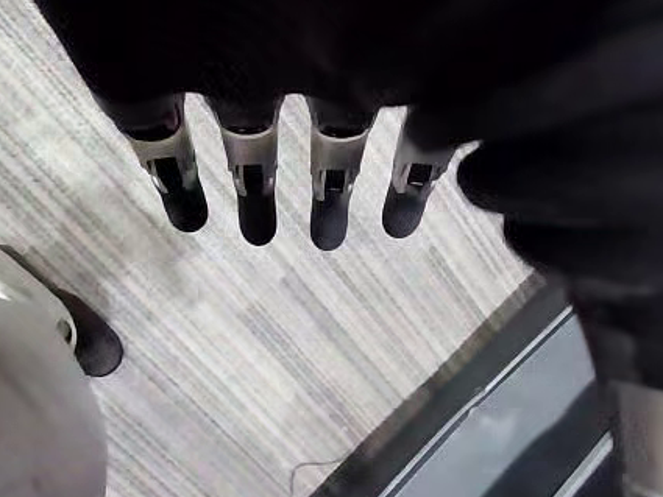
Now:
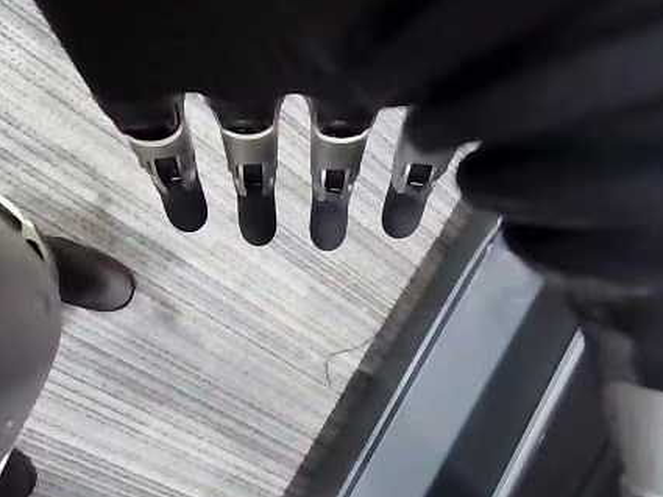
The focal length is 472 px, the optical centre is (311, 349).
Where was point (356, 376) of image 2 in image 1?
[320, 491]
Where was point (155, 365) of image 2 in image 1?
[125, 435]
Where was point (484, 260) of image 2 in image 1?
[466, 420]
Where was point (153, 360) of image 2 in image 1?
[124, 430]
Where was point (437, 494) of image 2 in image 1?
out of view
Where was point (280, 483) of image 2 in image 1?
out of view
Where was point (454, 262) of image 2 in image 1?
[439, 409]
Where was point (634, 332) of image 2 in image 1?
on the gripper
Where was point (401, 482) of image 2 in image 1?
out of view
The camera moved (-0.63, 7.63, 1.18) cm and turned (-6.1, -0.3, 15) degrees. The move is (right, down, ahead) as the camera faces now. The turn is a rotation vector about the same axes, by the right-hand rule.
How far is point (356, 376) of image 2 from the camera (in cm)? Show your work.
In image 1: (320, 491)
Lens distortion: small
Corrected for the turn = (320, 491) rotated by (6.1, 0.3, -15) degrees = (351, 431)
Parallax in y = 431 - 376 = 55 px
Pixels from centre = 431 - 349 = 82 px
Depth = (focal length * move down - pixels from centre * move ahead) / parallax = (472 * 7.63 - 82 * 1.18) / 55 = (3601.36 - 96.76) / 55 = 3504.6 / 55 = 63.7 cm
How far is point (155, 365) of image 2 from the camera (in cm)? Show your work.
In image 1: (125, 435)
Lens distortion: small
Corrected for the turn = (125, 435) rotated by (6.1, 0.3, -15) degrees = (153, 428)
Parallax in y = 428 - 365 = 63 px
Pixels from centre = 428 - 349 = 79 px
Depth = (focal length * move down - pixels from centre * move ahead) / parallax = (472 * 7.63 - 79 * 1.18) / 63 = (3601.36 - 93.22) / 63 = 3508.14 / 63 = 55.7 cm
